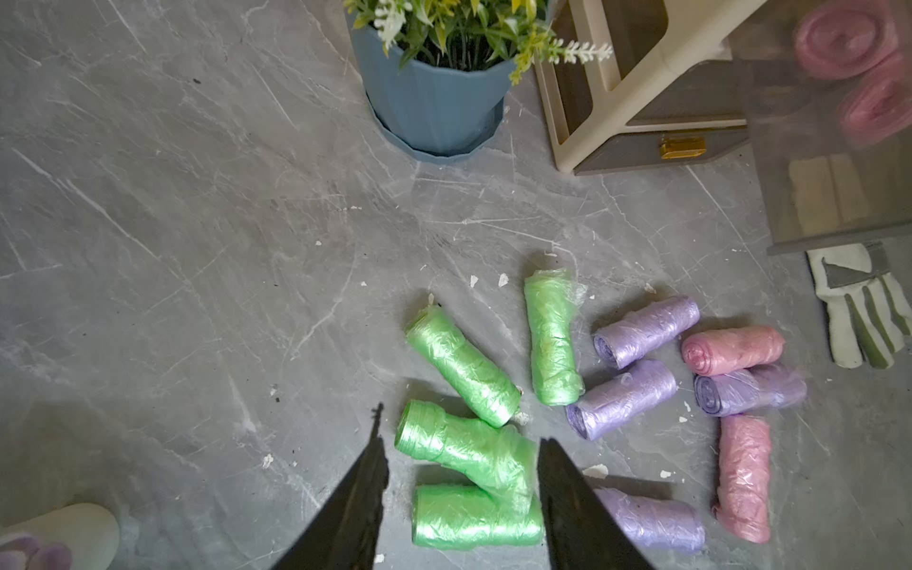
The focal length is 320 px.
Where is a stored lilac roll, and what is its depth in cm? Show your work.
Position in the image: (647, 327)
Opposite edges: (599, 355), (695, 303)
Span in the image = sqrt((695 - 599)^2 + (355 - 303)^2) = 109 px
True span ≈ 10.4 cm
Distance = focal length * true span / span in the image = 320 * 10.4 / 109 = 30.5 cm
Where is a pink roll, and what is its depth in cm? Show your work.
Position in the image: (726, 351)
Opposite edges: (682, 357), (784, 343)
Span in the image = sqrt((784 - 682)^2 + (357 - 343)^2) = 103 px
True span ≈ 10.6 cm
Distance = focal length * true span / span in the image = 320 * 10.6 / 103 = 32.9 cm
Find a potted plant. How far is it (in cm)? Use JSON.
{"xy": [441, 54], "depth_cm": 18.5}
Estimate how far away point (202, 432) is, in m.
0.236
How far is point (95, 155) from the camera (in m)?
0.245
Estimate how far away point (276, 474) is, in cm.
24.2
